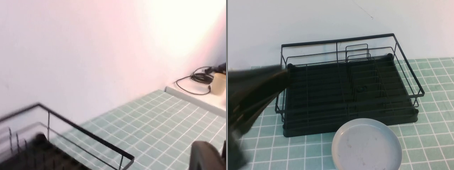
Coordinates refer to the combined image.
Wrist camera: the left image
Camera distance of the surface at (52, 77)?
a: 120.3 centimeters
b: 40.5 centimeters
c: 23.5 centimeters
d: 69.8 centimeters
Answer: d
the camera and the surface at (161, 34) more than 50 centimeters apart?
a: No
b: Yes
Answer: b
Where along the depth axis is the rack at (59, 160), counting from the camera?
a: 145.2 centimeters
b: 98.2 centimeters
c: 214.7 centimeters
d: 66.4 centimeters
Answer: d
So how far is the surface at (161, 34) from the rack at (59, 160)?
a: 60.9 centimeters
b: 138.1 centimeters
c: 208.0 centimeters
d: 91.8 centimeters
Answer: a
Which is farther from the spot the photo was taken from, the surface at (27, 140) or the surface at (152, 94)?
a: the surface at (152, 94)
b: the surface at (27, 140)
Answer: a
What depth would a depth sensor at the camera report for the surface at (126, 133)?
a: 11.5 centimeters
b: 83.8 centimeters
c: 22.3 centimeters
d: 43.2 centimeters
Answer: b
